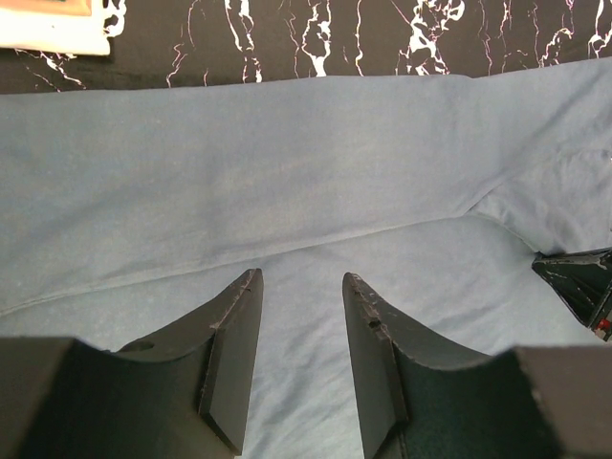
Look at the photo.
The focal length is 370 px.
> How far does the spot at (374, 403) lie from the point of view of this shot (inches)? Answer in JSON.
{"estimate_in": 3.3}
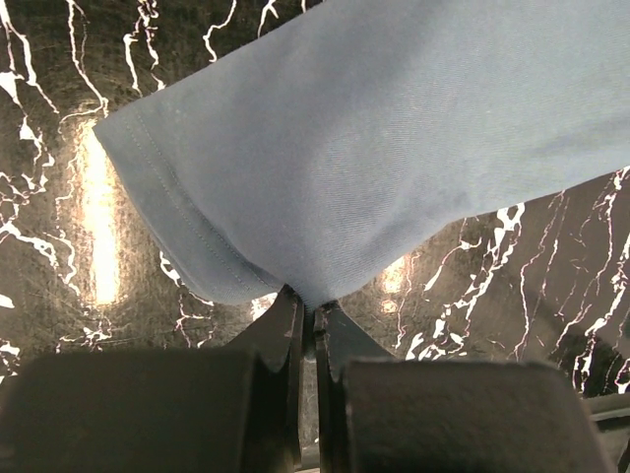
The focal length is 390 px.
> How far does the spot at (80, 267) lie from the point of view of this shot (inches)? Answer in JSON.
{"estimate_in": 7.3}
